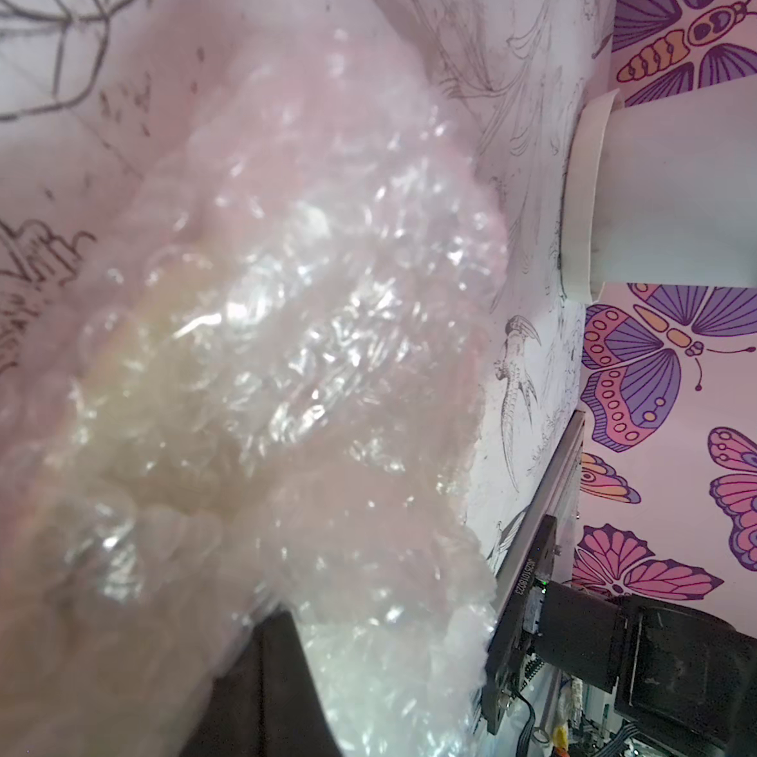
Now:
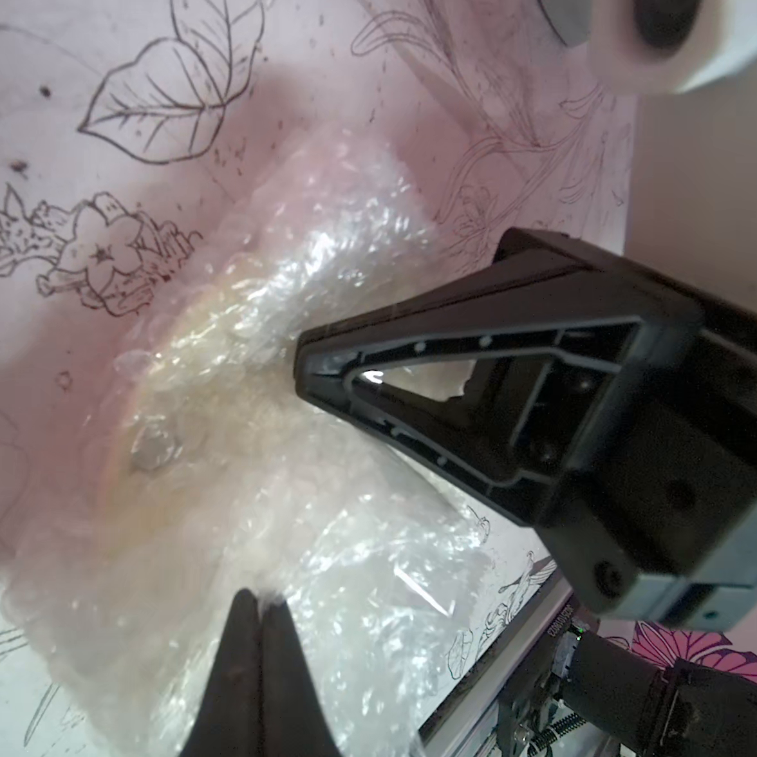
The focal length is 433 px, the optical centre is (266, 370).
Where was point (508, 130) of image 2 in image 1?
[464, 71]
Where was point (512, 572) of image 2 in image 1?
[486, 545]
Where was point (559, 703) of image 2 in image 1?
[532, 657]
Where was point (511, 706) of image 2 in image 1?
[494, 676]
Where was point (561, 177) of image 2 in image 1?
[511, 126]
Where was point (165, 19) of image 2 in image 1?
out of view
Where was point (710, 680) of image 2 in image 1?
[662, 609]
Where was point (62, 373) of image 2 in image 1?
out of view
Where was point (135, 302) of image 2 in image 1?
out of view
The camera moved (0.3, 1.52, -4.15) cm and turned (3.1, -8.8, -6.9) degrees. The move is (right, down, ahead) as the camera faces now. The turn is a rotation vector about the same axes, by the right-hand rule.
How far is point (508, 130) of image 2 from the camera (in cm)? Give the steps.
In image 1: (464, 71)
Lens distortion: small, but non-square pixels can throw off triangulation
Estimated depth ≈ 20.5 cm
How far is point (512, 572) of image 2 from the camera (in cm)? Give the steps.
In image 1: (486, 545)
Lens distortion: small, but non-square pixels can throw off triangulation
Estimated depth ≈ 29.6 cm
